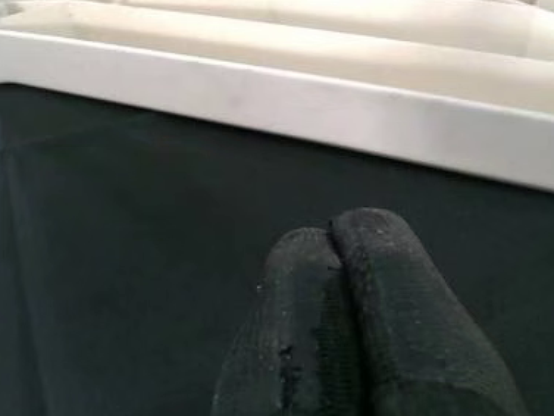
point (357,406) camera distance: 0.06m
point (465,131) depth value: 0.22m
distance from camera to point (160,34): 0.31m
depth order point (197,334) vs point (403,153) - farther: point (403,153)
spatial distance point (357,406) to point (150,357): 0.15m
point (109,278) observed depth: 0.22m
